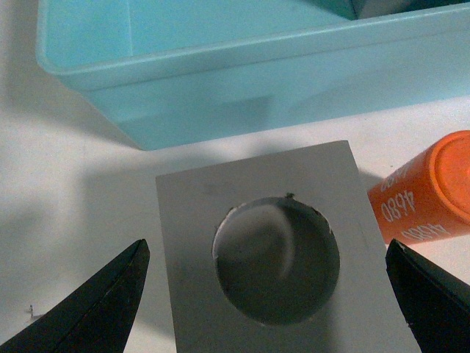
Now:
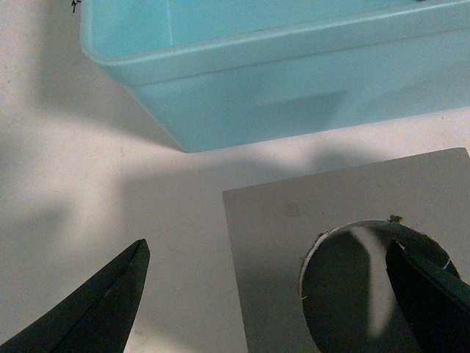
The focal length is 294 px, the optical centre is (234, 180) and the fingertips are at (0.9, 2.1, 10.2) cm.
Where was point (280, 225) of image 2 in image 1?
[200, 202]
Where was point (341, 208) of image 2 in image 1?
[249, 188]
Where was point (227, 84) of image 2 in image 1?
[167, 89]
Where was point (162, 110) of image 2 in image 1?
[114, 113]
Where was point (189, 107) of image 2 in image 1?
[137, 109]
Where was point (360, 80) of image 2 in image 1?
[283, 86]
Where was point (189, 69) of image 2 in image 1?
[130, 78]
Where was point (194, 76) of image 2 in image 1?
[137, 83]
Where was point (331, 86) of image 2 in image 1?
[259, 91]
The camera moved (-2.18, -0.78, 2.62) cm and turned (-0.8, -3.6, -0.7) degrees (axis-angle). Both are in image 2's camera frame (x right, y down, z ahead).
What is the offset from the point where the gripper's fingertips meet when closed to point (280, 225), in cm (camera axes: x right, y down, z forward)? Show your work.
Same point in image 1: (200, 202)
Lens distortion: small
Without the rotation = (200, 202) rotated by (0.8, 3.6, 0.7) degrees = (218, 197)
Parallax in x = 218 - 280 = -62 px
Pixels from centre = 218 - 234 = -16 px
Depth = (focal length · move right - pixels from centre · move ahead) / parallax = (294 · (-2.18) - (-16) · 2.62) / (-62) = (-640.92 - (-41.92)) / (-62) = -599 / (-62) = 9.7 cm
Right of the camera = (x - centre x) · depth / focal length = (280 - 234) · 9.7 / 294 = 1.5 cm
Down from the camera = (y - centre y) · depth / focal length = (225 - 180) · 9.7 / 294 = 1.5 cm
From the fingertips = (right, down, depth) - fingertips = (1.5, 1.5, 9.7) - (0.9, 2.1, 10.2) = (0.6, -0.6, -0.5) cm
Between the fingers? yes
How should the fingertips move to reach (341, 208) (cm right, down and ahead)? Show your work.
Same point in image 1: (249, 188)
Lens distortion: small
Without the rotation = (249, 188) rotated by (0.8, 3.6, 0.7) degrees = (268, 184)
Parallax in x = 268 - 341 = -73 px
Pixels from centre = 268 - 234 = 34 px
Depth = (focal length · move right - pixels from centre · move ahead) / parallax = (294 · (-2.18) - 34 · 2.62) / (-73) = (-640.92 - 89.08) / (-73) = -730 / (-73) = 10.0 cm
Right of the camera = (x - centre x) · depth / focal length = (341 - 234) · 10.0 / 294 = 3.6 cm
Down from the camera = (y - centre y) · depth / focal length = (208 - 180) · 10.0 / 294 = 1.0 cm
From the fingertips = (right, down, depth) - fingertips = (3.6, 1.0, 10.0) - (0.9, 2.1, 10.2) = (2.7, -1.1, -0.2) cm
Between the fingers? maybe
